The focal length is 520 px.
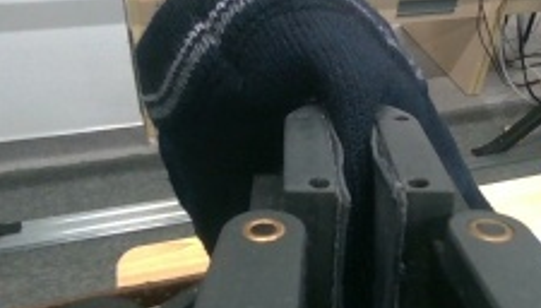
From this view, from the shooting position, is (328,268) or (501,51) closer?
(328,268)

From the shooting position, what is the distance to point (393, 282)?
7.9 cm

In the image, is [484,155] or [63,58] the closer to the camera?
[63,58]

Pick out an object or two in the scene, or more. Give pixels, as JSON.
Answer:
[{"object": "fabric", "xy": [265, 56]}]

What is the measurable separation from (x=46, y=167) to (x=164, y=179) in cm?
33.9

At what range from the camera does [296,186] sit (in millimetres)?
76

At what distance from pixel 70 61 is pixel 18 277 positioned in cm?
54.8

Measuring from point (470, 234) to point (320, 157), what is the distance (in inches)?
0.99

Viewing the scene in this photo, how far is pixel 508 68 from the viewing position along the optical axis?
6.586 ft

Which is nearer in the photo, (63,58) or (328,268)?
(328,268)

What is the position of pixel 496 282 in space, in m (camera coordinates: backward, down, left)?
(-0.059, 0.014, -0.026)

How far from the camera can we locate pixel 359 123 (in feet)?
0.29

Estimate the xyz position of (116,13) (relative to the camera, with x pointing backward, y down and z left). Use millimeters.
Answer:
(-1330, -361, 391)

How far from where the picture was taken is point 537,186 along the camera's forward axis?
676 mm

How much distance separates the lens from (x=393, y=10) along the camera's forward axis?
1597 mm

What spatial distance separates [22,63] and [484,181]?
1342mm

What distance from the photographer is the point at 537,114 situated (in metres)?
1.61

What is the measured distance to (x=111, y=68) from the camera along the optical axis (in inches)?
56.22
